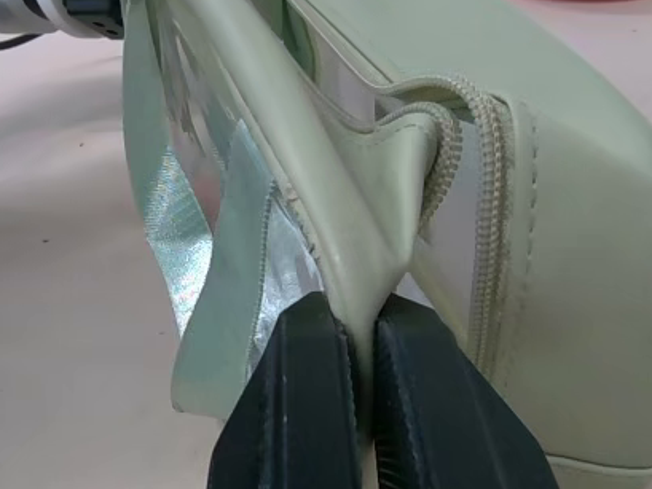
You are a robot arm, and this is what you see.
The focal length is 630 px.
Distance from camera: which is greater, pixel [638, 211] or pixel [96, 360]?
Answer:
pixel [96, 360]
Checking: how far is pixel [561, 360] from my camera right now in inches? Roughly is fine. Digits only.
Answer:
5
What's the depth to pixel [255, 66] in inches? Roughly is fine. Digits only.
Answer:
4
